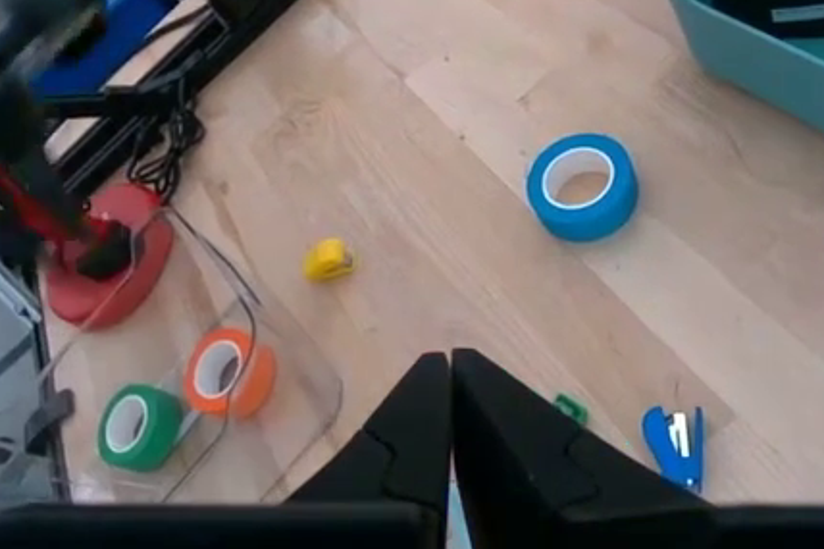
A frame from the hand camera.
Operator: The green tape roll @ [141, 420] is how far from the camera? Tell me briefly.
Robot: From where the picture was taken, the green tape roll @ [141, 420] is about 46.1 centimeters away.
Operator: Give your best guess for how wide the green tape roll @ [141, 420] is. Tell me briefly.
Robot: The span of the green tape roll @ [141, 420] from edge to edge is 5.8 centimeters.
